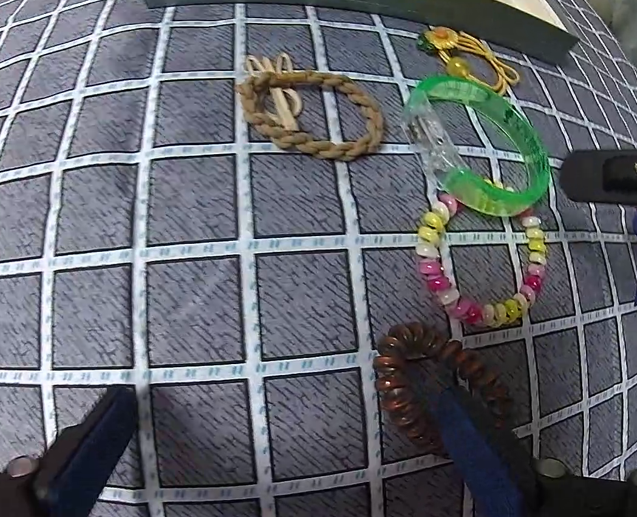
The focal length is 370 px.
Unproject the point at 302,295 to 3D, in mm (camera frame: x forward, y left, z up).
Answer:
(156, 7, -16)

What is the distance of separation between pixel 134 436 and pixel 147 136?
137 mm

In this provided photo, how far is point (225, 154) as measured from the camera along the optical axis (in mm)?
166

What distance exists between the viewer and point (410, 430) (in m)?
0.14

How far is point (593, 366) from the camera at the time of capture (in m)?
0.18

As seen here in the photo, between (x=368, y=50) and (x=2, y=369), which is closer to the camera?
(x=2, y=369)

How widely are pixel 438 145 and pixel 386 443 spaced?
0.478 ft

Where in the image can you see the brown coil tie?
(398,368)

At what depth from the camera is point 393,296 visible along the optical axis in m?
0.16

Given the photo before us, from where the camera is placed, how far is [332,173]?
0.17 m

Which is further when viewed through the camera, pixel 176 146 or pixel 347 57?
pixel 347 57

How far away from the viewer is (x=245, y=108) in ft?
0.56

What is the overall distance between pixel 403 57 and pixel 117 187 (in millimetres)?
183

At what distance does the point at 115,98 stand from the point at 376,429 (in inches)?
8.13

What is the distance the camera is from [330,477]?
137 mm

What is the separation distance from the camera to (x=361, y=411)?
0.15 meters

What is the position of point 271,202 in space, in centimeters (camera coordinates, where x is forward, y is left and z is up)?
(16.4, 2.0, 2.5)
